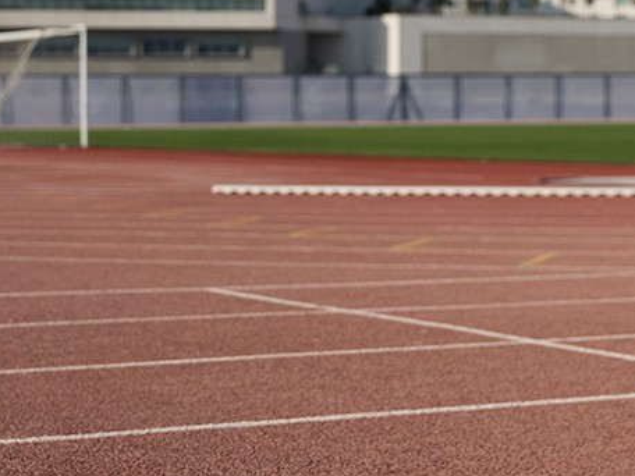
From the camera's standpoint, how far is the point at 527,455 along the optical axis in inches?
315

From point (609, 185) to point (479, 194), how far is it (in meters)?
3.02

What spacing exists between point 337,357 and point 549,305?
9.79 feet

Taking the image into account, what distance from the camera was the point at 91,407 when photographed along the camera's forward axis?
365 inches

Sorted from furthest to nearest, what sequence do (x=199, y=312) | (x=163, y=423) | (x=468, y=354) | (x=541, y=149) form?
(x=541, y=149), (x=199, y=312), (x=468, y=354), (x=163, y=423)

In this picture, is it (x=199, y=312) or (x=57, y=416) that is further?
(x=199, y=312)

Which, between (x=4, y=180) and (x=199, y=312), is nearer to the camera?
(x=199, y=312)

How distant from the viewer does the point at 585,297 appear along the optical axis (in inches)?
552

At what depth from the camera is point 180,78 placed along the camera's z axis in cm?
7077

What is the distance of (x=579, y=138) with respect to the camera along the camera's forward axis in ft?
181

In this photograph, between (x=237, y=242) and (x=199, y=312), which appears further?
(x=237, y=242)

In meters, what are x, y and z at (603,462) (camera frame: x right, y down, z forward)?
(1.20, 0.94, 7.87)

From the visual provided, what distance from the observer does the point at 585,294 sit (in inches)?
559

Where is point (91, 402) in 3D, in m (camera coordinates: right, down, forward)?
(-1.14, 0.83, 9.41)

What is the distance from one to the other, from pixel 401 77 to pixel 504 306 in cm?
6033

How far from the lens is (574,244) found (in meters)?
18.8

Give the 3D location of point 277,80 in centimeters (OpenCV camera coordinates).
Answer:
(-155, -616, 7335)

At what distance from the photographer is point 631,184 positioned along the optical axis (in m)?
29.8

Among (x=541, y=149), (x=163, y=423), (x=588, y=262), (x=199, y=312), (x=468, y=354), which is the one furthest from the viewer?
(x=541, y=149)

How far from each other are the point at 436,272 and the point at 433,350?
4.92m

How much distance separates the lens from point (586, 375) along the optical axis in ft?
33.6

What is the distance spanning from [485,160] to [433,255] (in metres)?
23.7

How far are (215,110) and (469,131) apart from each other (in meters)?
12.4
